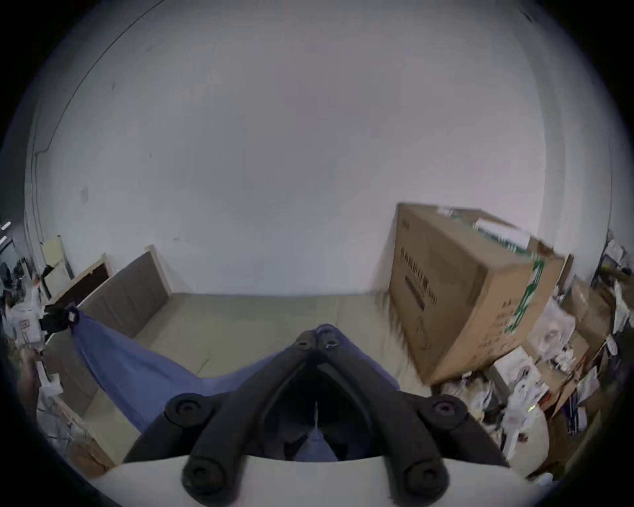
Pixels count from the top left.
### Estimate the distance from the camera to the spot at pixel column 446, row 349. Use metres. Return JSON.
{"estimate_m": 0.423}

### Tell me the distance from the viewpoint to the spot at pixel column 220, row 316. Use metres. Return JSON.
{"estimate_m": 0.905}

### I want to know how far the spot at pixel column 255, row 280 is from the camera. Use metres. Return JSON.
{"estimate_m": 1.043}

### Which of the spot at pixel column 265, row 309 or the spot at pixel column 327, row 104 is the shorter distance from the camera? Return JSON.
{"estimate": "spot at pixel column 327, row 104"}

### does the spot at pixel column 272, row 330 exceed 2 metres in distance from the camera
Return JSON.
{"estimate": false}

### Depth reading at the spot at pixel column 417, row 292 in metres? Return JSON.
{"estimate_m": 0.660}

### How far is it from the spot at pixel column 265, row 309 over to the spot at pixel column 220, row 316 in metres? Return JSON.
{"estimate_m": 0.264}

